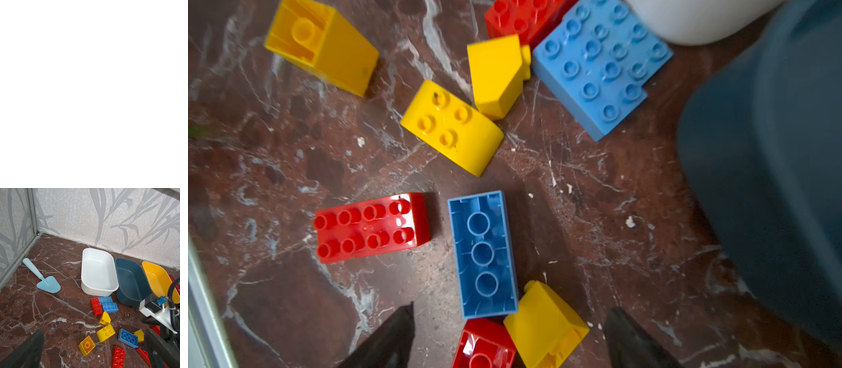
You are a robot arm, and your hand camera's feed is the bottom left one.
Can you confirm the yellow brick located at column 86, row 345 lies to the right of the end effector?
no
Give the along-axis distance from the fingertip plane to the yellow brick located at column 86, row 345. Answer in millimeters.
118 mm
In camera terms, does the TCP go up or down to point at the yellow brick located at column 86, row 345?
down
